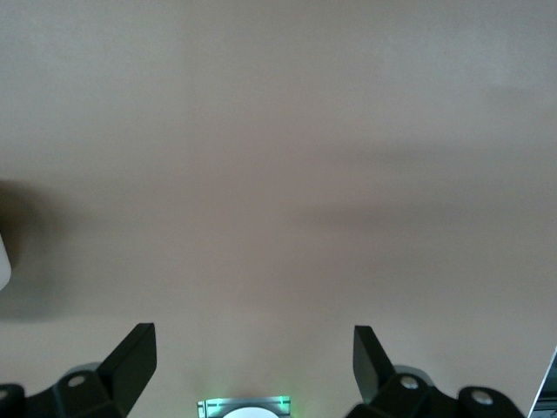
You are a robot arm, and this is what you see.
The camera depth at the point at (201, 279) is 59cm.
Between the point at (469, 232) and the point at (90, 136), the greater distance from the camera belongs to the point at (469, 232).
The distance from the camera to the point at (481, 138) comes out to 54cm.
